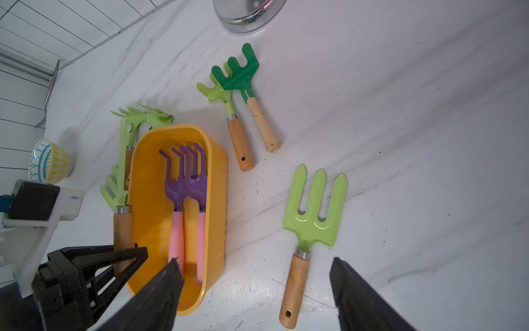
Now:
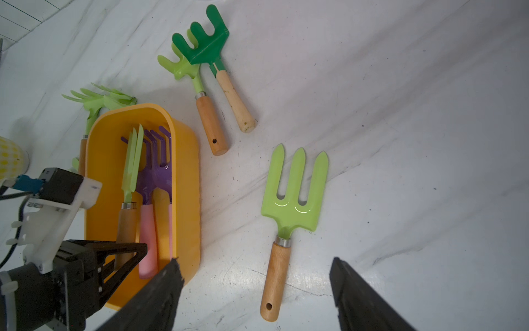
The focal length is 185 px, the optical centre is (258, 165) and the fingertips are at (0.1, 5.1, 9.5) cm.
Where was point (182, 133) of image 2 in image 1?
[215, 151]
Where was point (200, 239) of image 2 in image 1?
[224, 246]
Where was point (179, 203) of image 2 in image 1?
[211, 212]
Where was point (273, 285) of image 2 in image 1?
[293, 294]
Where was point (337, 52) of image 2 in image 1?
[357, 86]
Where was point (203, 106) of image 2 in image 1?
[234, 127]
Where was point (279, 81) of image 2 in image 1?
[302, 109]
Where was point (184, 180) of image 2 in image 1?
[215, 192]
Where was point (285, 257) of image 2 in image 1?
[305, 268]
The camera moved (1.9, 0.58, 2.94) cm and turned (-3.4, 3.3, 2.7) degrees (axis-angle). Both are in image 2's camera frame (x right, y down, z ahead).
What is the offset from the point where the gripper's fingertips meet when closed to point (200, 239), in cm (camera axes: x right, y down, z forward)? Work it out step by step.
In image 1: (224, 246)
Lens distortion: small
With the camera's turn undone = (224, 246) rotated by (3.4, -3.3, -2.7) degrees = (217, 236)
Shift in x = 217 - 200 = 17 px
Pixels from centre = 217 - 258 = -41 px
Depth = (focal length · move right - pixels from centre · move ahead) / shift = (185 · 1.9 - (-41) · 2.94) / 17 = (351.5 - (-120.54)) / 17 = 472.04 / 17 = 27.8 cm
Right of the camera ≈ -8.7 cm
Down from the camera ≈ 10.3 cm
From the fingertips = (right, down, depth) - fingertips = (-8.7, 10.3, 27.8) - (0.1, 5.1, 9.5) = (-8.8, 5.2, 18.3) cm
Between the fingers? no
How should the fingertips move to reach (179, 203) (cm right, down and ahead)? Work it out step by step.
In image 1: (211, 212)
Lens distortion: small
With the camera's turn undone = (211, 212) rotated by (3.4, -3.3, -2.7) degrees = (202, 204)
Shift in x = 202 - 179 = 23 px
Pixels from centre = 202 - 258 = -56 px
Depth = (focal length · move right - pixels from centre · move ahead) / shift = (185 · 1.9 - (-56) · 2.94) / 23 = (351.5 - (-164.64)) / 23 = 516.14 / 23 = 22.4 cm
Right of the camera ≈ -9.6 cm
Down from the camera ≈ 4.2 cm
From the fingertips = (right, down, depth) - fingertips = (-9.6, 4.2, 22.4) - (0.1, 5.1, 9.5) = (-9.7, -0.9, 12.9) cm
Between the fingers? no
